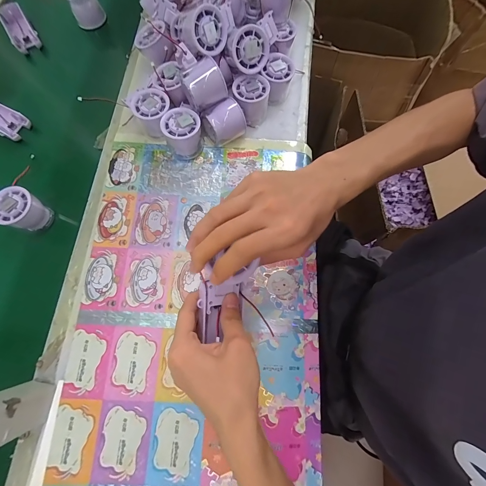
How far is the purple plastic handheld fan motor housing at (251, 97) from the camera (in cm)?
43.1
